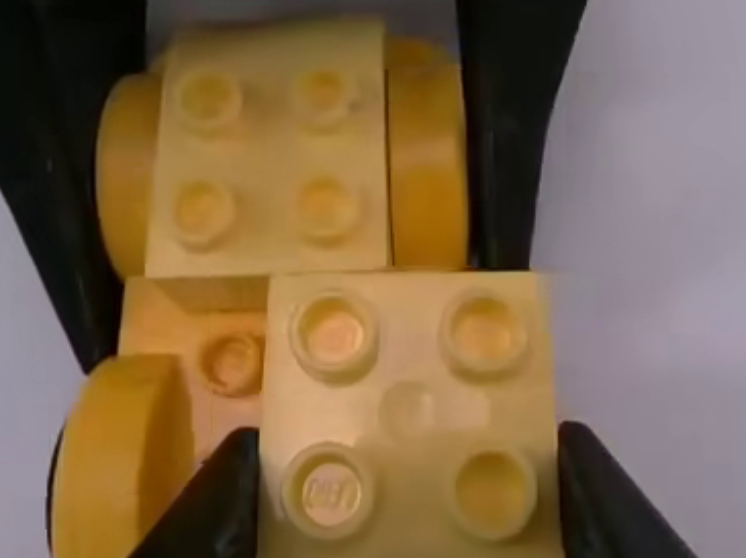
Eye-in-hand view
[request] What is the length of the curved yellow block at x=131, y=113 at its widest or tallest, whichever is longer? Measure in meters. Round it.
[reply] 0.03 m.
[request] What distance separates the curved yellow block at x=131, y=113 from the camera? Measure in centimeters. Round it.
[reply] 11 cm.
